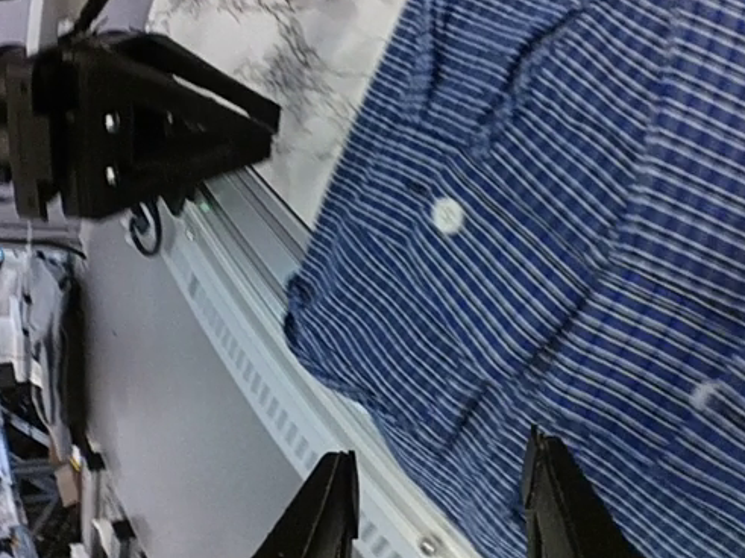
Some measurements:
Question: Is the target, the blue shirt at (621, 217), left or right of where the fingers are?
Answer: right

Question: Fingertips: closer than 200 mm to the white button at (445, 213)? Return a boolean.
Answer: true

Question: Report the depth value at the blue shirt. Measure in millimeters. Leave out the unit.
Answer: 156

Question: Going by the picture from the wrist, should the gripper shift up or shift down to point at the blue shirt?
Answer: up

